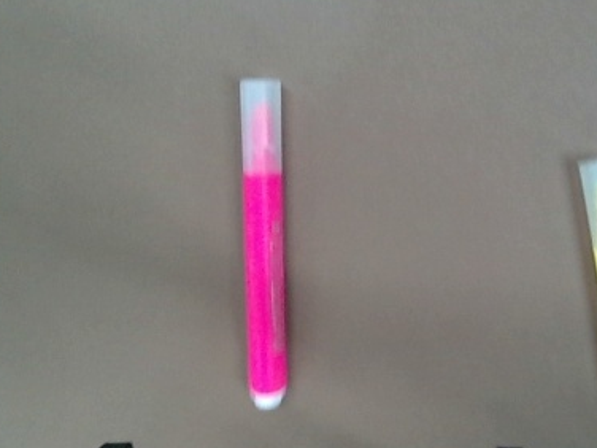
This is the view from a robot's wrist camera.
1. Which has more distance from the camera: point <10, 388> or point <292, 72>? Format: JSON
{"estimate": "point <10, 388>"}
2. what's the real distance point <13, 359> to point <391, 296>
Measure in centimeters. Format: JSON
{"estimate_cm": 16.8}
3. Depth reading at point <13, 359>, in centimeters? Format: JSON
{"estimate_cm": 28.0}
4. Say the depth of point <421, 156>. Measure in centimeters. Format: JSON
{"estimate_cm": 24.0}
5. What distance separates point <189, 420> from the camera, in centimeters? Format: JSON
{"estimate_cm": 27.4}
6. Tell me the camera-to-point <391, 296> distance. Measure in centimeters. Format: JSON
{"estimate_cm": 25.1}
